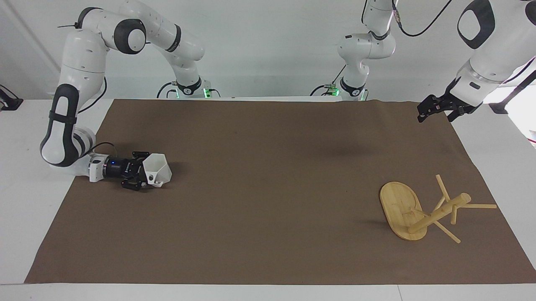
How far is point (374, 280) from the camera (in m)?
0.79
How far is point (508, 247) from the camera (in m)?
0.87
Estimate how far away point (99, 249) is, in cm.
83.0
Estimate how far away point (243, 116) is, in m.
1.18
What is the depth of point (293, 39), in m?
1.66
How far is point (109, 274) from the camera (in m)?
0.79
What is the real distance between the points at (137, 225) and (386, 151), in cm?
99.6
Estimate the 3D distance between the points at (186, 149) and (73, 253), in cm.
50.2
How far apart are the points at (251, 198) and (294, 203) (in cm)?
15.9
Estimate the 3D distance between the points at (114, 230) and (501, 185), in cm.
144.5
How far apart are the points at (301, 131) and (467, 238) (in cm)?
70.6
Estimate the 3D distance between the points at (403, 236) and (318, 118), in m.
0.58
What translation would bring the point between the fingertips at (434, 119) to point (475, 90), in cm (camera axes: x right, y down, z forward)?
-4.0, -4.1, -20.0
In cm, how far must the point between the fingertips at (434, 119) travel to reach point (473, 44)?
25.4
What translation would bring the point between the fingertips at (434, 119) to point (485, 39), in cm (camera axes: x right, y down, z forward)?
-4.0, -14.2, -22.6
